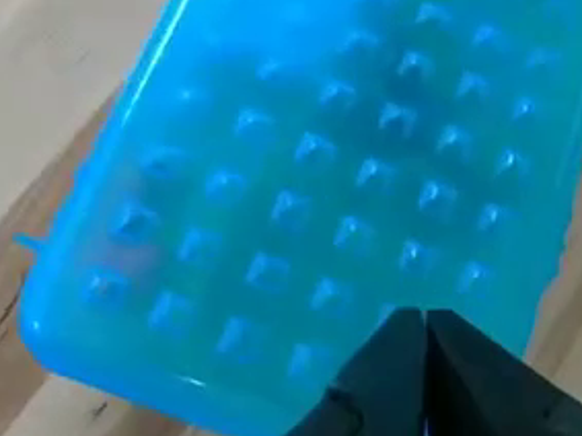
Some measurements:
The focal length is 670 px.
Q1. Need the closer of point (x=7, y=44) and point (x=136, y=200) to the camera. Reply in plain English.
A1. Comparing point (x=7, y=44) and point (x=136, y=200), the smaller distance from the camera belongs to point (x=136, y=200).

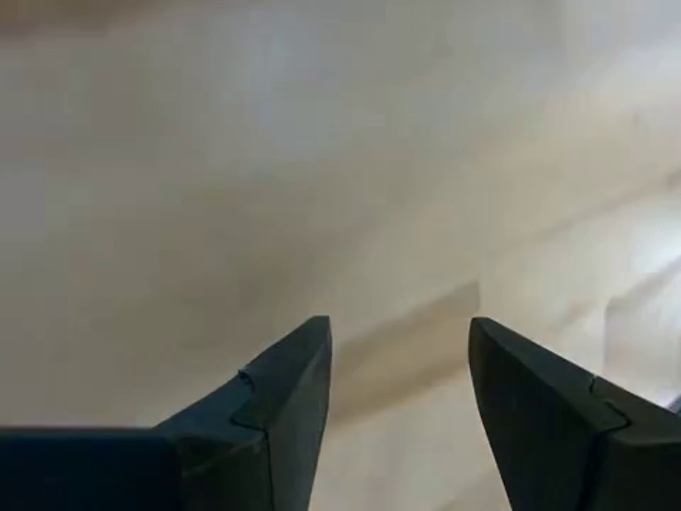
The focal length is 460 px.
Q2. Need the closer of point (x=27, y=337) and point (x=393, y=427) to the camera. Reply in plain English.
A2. Comparing point (x=27, y=337) and point (x=393, y=427), the smaller distance from the camera belongs to point (x=27, y=337).

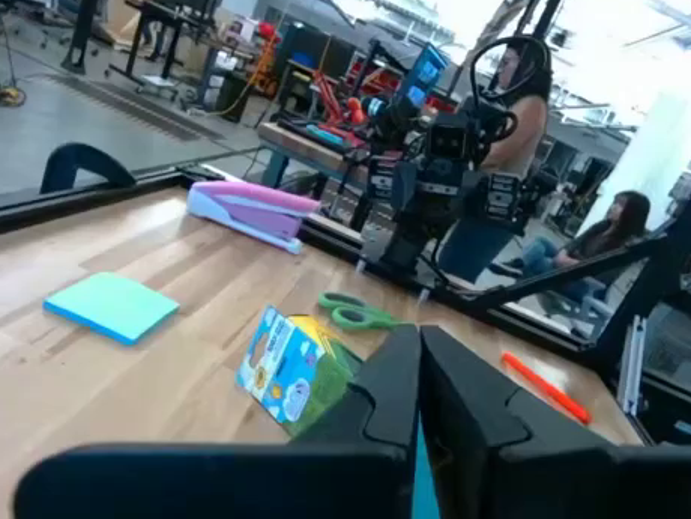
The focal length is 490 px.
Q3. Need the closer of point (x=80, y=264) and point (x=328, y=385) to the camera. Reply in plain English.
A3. Comparing point (x=80, y=264) and point (x=328, y=385), the smaller distance from the camera belongs to point (x=328, y=385).

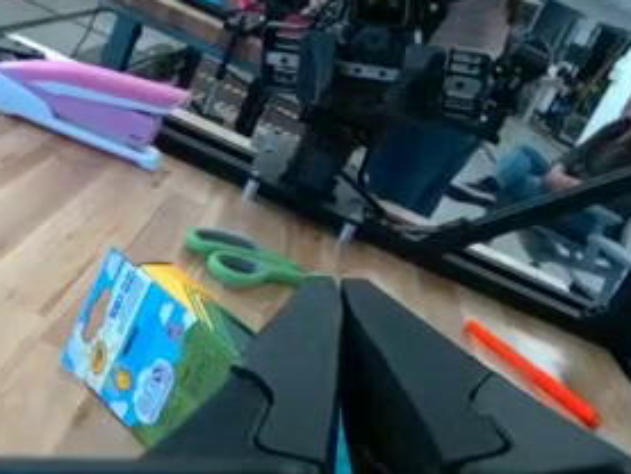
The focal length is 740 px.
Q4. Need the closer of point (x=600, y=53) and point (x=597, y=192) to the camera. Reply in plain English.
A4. Comparing point (x=600, y=53) and point (x=597, y=192), the smaller distance from the camera belongs to point (x=597, y=192).

